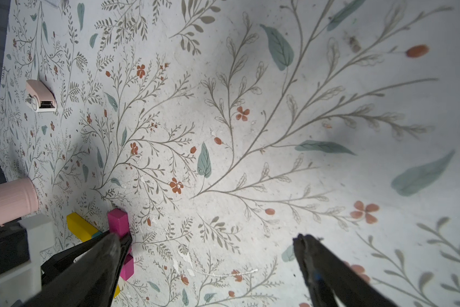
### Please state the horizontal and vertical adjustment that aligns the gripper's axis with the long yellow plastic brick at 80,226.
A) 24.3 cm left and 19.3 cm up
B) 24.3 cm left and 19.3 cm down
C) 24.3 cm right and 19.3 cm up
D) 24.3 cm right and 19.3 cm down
B) 24.3 cm left and 19.3 cm down

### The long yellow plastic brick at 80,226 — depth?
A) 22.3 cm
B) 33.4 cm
B) 33.4 cm

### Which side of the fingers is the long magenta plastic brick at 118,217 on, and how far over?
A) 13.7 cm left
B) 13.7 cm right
A) 13.7 cm left

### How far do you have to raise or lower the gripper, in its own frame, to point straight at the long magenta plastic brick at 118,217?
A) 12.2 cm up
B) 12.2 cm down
B) 12.2 cm down

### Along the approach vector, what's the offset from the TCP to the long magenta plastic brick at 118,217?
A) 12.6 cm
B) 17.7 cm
A) 12.6 cm

